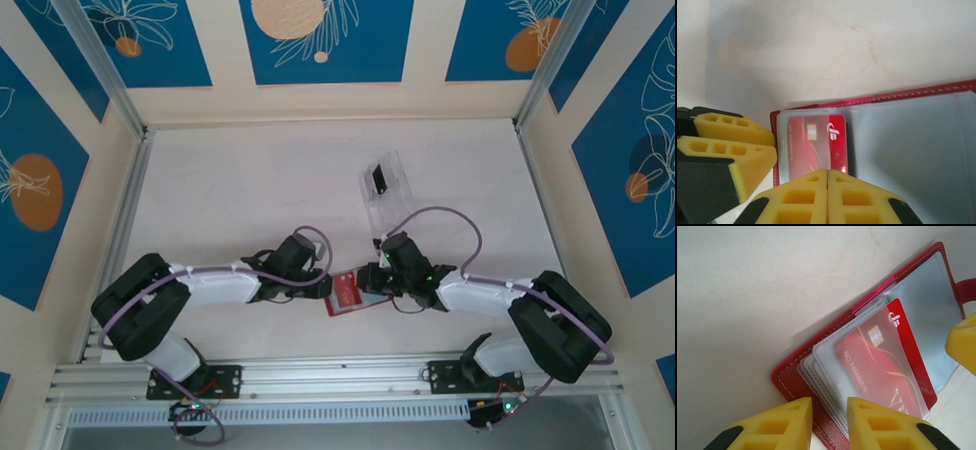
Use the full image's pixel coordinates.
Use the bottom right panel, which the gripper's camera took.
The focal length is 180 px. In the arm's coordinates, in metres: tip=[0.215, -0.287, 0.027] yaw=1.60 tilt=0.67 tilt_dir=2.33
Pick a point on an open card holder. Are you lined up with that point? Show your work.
Open card holder: pixel (789, 380)
Spot straight below the gripper: (826, 403)
Offset right in the picture ≈ -0.018 m
Offset up in the picture ≈ 0.015 m
Picture right, in the arm's axes = (cos(yaw), sin(yaw)) = (cos(1.60), sin(1.60)) = (-0.029, 1.000)
Picture up, in the arm's axes = (-sin(yaw), cos(yaw)) = (-1.000, -0.029)
Move = offset right × picture right + offset up × picture up = -0.018 × (-0.029, 1.000) + 0.015 × (-1.000, -0.029) = (-0.014, -0.018) m
Target = tip + move = (0.215, -0.287) + (-0.014, -0.018) = (0.201, -0.305) m
Distance to move = √((-0.014)² + (-0.018)²) = 0.023 m
Lined up (within 0.02 m)? 0.023 ≥ 0.02, so no
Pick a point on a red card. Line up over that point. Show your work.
Red card: pixel (882, 361)
Spot straight below the gripper: (826, 403)
Offset right in the picture ≈ 0.036 m
Offset up in the picture ≈ 0.020 m
Picture right, in the arm's axes = (cos(yaw), sin(yaw)) = (cos(1.60), sin(1.60)) = (-0.029, 1.000)
Picture up, in the arm's axes = (-sin(yaw), cos(yaw)) = (-1.000, -0.029)
Move = offset right × picture right + offset up × picture up = 0.036 × (-0.029, 1.000) + 0.020 × (-1.000, -0.029) = (-0.021, 0.035) m
Target = tip + move = (0.215, -0.287) + (-0.021, 0.035) = (0.194, -0.252) m
Distance to move = √((-0.021)² + 0.035²) = 0.041 m
Already lined up (within 0.02 m)? 0.041 ≥ 0.02, so no
